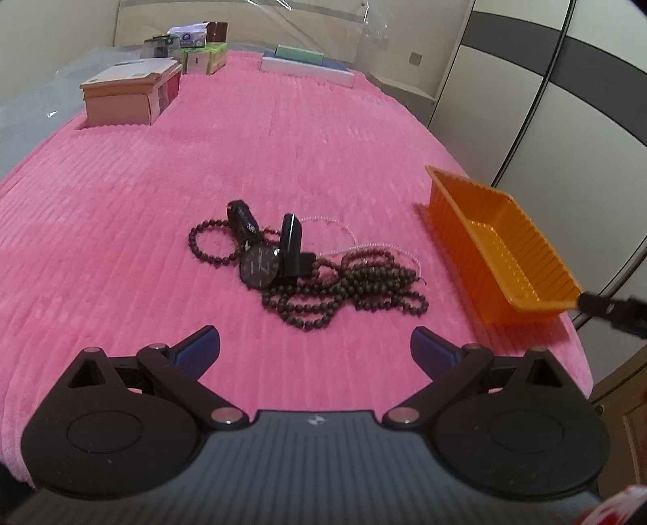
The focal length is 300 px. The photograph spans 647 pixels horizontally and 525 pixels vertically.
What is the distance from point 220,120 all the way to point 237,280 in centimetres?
41.3

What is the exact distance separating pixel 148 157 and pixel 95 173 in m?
0.091

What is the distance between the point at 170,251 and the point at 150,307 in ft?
0.237

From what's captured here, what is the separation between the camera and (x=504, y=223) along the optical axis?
46.8 centimetres

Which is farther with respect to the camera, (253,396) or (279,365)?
(279,365)

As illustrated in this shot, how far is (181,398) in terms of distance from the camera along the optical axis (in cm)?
6.3

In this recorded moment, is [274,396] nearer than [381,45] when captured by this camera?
Yes

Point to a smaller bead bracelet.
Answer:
(206, 246)

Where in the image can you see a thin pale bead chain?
(344,230)

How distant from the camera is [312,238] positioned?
35.3cm

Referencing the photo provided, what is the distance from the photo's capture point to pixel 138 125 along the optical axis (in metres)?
0.473

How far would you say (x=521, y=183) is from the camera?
4.120ft

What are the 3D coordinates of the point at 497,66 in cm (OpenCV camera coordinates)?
(108.3, -112.9, 128.8)

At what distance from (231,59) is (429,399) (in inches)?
53.85

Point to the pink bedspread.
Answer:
(121,225)

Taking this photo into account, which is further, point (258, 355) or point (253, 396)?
point (258, 355)

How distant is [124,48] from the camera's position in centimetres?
122.0

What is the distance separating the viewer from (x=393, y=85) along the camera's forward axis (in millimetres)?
1634

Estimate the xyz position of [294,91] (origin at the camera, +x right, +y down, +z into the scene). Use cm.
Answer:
(-6.6, -48.3, 79.7)

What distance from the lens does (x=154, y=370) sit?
7.5 centimetres
